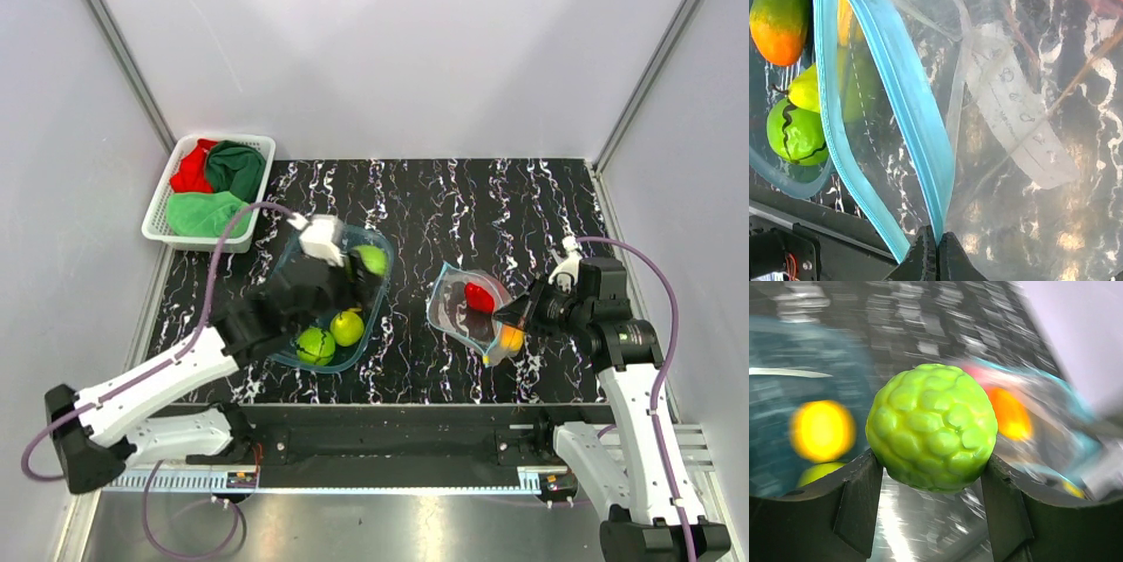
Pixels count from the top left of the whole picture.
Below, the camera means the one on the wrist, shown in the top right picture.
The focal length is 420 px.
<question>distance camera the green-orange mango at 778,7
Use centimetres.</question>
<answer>About 49.5cm.</answer>
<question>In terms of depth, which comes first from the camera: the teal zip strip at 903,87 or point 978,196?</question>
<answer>The closer one is the teal zip strip at 903,87.</answer>
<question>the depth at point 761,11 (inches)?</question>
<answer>The depth is 19.7in.</answer>
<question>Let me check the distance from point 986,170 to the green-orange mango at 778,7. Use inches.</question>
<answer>Close to 12.4in.</answer>
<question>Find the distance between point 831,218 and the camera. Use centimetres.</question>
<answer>55.6cm, roughly.</answer>
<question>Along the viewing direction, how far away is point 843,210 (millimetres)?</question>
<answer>Somewhere near 529mm.</answer>
